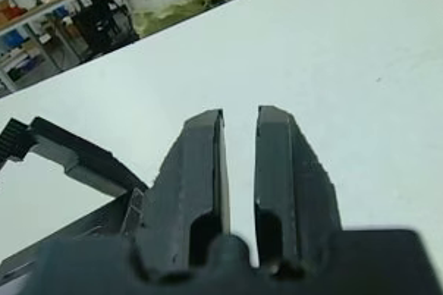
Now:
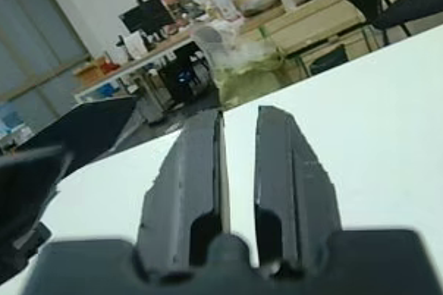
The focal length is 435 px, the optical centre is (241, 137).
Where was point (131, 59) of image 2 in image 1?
[39, 3]
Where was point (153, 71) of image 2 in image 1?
[67, 19]
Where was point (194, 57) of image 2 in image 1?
[113, 5]
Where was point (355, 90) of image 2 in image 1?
[272, 10]
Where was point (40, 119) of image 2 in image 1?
out of view
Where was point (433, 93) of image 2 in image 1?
[351, 6]
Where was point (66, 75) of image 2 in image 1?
out of view
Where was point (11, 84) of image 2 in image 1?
out of view
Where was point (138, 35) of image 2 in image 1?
out of view
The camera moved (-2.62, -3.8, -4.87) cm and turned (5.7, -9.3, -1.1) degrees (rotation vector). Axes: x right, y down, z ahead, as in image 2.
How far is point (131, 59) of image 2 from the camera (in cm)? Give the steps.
Match in image 1: (39, 3)
Lens distortion: small
Corrected for the turn = (39, 3) rotated by (-5.7, 9.3, 1.1) degrees = (125, 53)
Disparity in x = 125 - 131 = -6 px, too small to triangulate
Estimated depth ≈ 335.9 cm
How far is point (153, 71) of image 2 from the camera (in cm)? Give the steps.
Match in image 1: (67, 19)
Lens distortion: small
Corrected for the turn = (67, 19) rotated by (-5.7, 9.3, 1.1) degrees = (149, 67)
Disparity in x = 149 - 153 = -4 px, too small to triangulate
Estimated depth ≈ 366.6 cm
